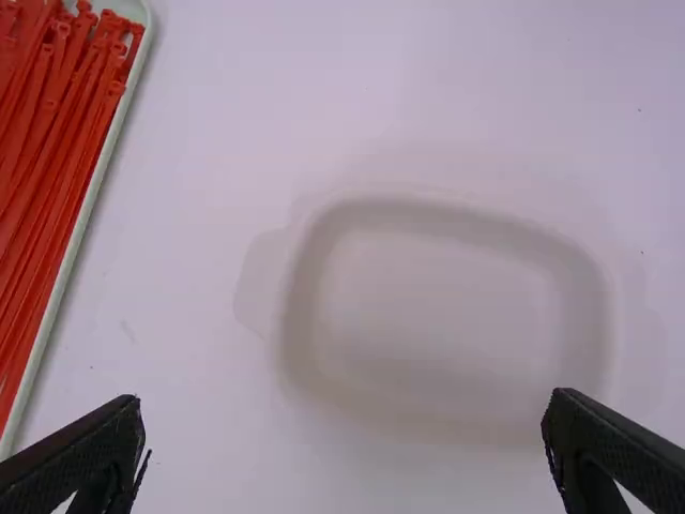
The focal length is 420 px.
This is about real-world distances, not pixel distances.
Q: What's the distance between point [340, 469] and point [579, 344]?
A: 6.5 inches.
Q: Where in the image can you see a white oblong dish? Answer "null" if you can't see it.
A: [439, 311]
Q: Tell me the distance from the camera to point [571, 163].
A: 11.5 inches.
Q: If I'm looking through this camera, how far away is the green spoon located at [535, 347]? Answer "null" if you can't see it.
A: null
